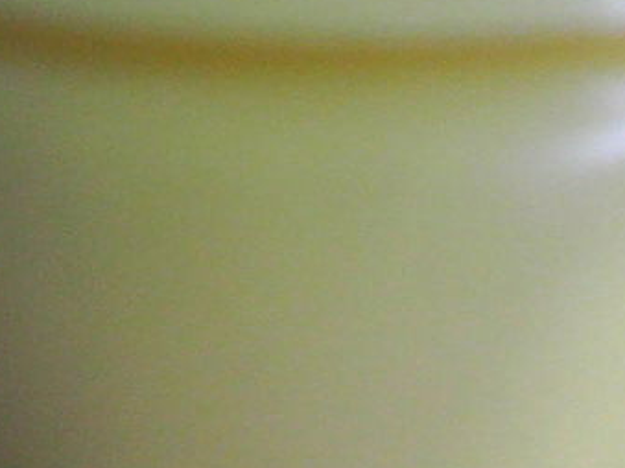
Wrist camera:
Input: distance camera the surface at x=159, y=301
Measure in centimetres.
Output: Somewhere near 6.5 centimetres.
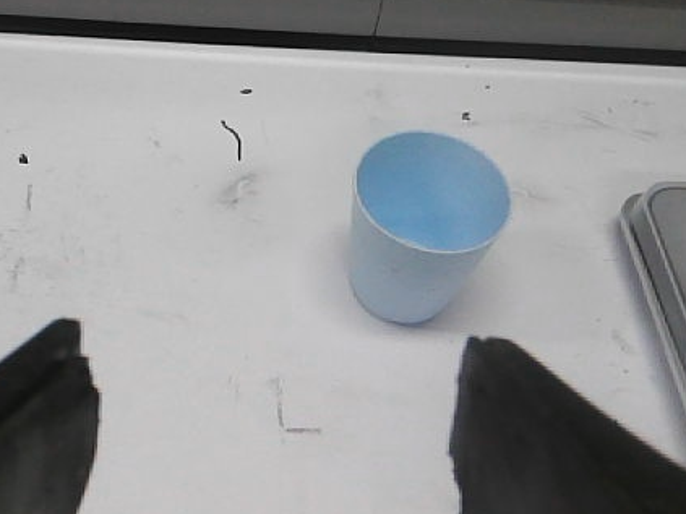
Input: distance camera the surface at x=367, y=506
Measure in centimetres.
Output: Somewhere near 37.4 centimetres.
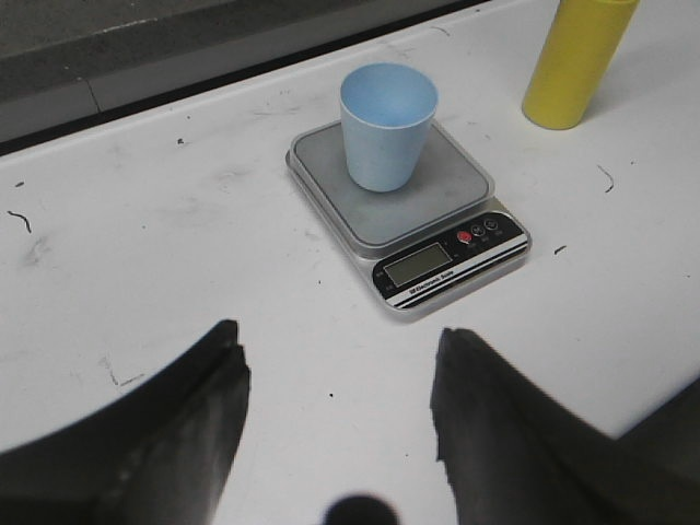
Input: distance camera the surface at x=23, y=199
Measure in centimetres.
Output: Somewhere near 48.4 centimetres.
